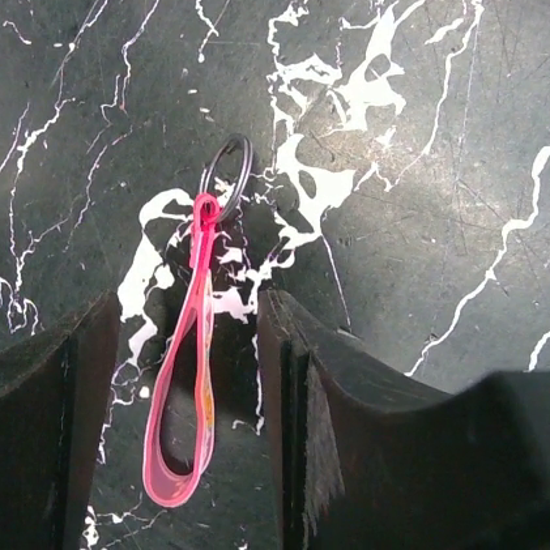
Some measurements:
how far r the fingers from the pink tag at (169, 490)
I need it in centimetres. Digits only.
7.7
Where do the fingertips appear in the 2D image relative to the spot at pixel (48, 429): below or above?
above
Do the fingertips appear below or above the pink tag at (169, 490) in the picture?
above
